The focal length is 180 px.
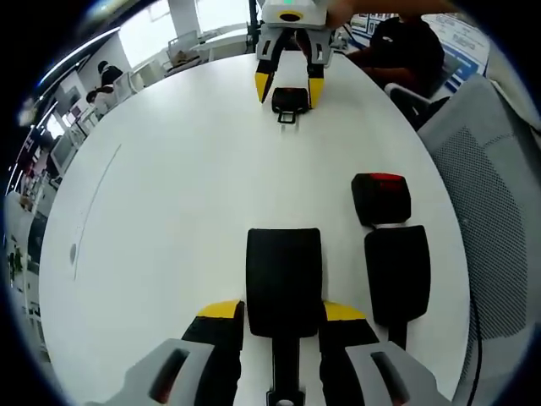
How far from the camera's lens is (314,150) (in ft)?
0.62

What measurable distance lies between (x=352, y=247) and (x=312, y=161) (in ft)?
0.32

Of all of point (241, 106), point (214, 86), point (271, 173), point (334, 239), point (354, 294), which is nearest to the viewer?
point (354, 294)

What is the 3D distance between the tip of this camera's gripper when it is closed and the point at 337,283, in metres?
0.05

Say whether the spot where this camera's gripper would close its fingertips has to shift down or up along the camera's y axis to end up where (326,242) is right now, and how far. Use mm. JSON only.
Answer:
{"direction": "up", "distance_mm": 36}

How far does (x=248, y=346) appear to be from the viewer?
113 mm

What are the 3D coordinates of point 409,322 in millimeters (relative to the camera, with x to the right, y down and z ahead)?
(119, 96, 107)

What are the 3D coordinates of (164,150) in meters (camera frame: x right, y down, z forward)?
(-0.166, -0.096, 0.212)

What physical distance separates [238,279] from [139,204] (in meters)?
0.16

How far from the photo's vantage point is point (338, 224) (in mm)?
151

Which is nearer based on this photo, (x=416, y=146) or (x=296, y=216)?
(x=296, y=216)

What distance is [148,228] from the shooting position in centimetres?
16.1

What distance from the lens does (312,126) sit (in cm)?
20.6

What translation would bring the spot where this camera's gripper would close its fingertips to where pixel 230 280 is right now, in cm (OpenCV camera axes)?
(-4.2, -0.5, 2.1)

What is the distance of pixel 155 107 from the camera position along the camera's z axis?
0.29 meters

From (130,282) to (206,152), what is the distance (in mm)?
179

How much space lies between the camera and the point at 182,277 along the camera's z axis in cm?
13.9

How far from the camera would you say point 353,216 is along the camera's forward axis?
6.02 inches

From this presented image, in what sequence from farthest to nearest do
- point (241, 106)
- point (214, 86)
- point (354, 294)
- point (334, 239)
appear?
point (214, 86), point (241, 106), point (334, 239), point (354, 294)

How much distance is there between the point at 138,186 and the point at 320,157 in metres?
0.24

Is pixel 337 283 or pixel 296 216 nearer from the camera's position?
pixel 337 283

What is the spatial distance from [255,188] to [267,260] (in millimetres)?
88

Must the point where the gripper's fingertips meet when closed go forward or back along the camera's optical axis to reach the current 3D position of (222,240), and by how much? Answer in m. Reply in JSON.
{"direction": "forward", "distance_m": 0.036}

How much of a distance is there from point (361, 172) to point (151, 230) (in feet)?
0.77

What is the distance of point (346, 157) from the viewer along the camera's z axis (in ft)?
0.60

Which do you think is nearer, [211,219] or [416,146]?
[211,219]

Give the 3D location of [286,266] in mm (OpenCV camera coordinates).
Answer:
(5, 30, 100)
